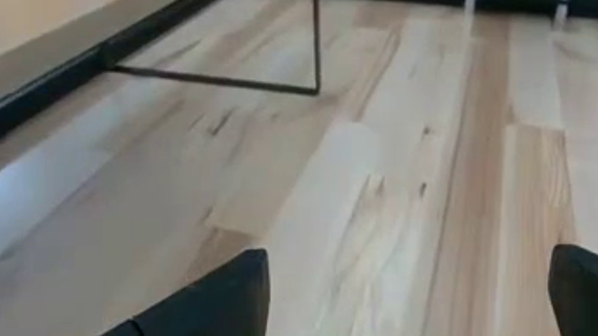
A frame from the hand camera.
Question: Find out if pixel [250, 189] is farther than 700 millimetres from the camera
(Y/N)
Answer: N

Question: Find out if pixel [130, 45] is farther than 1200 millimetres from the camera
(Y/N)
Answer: N

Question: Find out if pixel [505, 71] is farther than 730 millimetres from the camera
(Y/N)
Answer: N

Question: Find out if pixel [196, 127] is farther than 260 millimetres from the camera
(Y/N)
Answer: Y

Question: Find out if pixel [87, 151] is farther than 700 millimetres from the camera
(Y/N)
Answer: N

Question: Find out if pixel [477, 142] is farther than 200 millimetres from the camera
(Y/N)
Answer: Y

